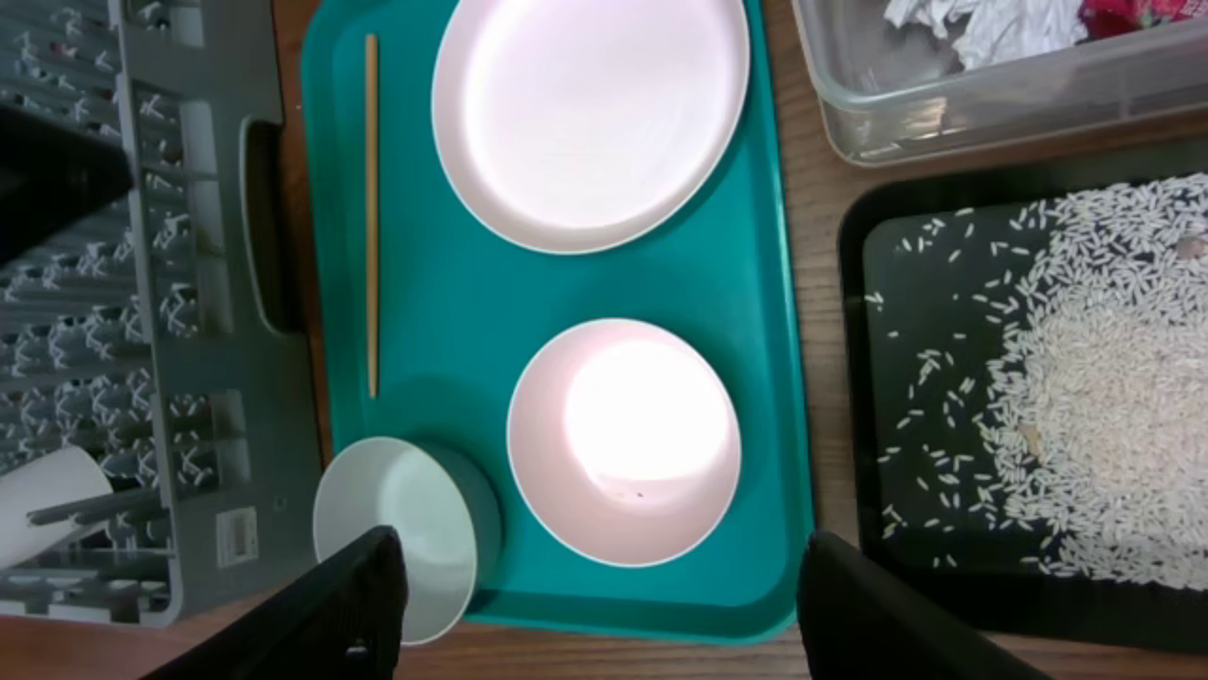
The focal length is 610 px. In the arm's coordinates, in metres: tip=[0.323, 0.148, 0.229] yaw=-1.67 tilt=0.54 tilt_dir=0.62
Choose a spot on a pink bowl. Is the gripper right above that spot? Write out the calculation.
Pink bowl: at (623, 424)
Spot straight below the gripper: (770, 395)
Error right in the image ≈ -0.077 m
Error up in the image ≈ -0.020 m
Image right, in the arm's axes = (cos(yaw), sin(yaw)) = (cos(-1.67), sin(-1.67)) = (-0.099, -0.995)
Image up, in the arm's axes = (-sin(yaw), cos(yaw)) = (0.995, -0.099)
Move = error right × image right + error up × image up = -0.077 × (-0.099, -0.995) + (-0.020) × (0.995, -0.099) = (-0.012, 0.079) m
Goal = tip + move = (0.323, 0.148) + (-0.012, 0.079) = (0.311, 0.227) m
Distance to move = √((-0.012)² + 0.079²) = 0.080 m
Lined up (within 0.02 m)? 0.080 ≥ 0.02, so no
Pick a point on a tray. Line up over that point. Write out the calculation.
Tray: at (480, 295)
Spot straight below the gripper: (770, 395)
Error right in the image ≈ -0.175 m
Error up in the image ≈ 0.052 m
Image right, in the arm's axes = (cos(yaw), sin(yaw)) = (cos(-1.67), sin(-1.67)) = (-0.099, -0.995)
Image up, in the arm's axes = (-sin(yaw), cos(yaw)) = (0.995, -0.099)
Move = error right × image right + error up × image up = -0.175 × (-0.099, -0.995) + 0.052 × (0.995, -0.099) = (0.069, 0.169) m
Goal = tip + move = (0.323, 0.148) + (0.069, 0.169) = (0.392, 0.317) m
Distance to move = √(0.069² + 0.169²) = 0.183 m
Lined up to begin with (within 0.02 m)? 0.183 ≥ 0.02, so no
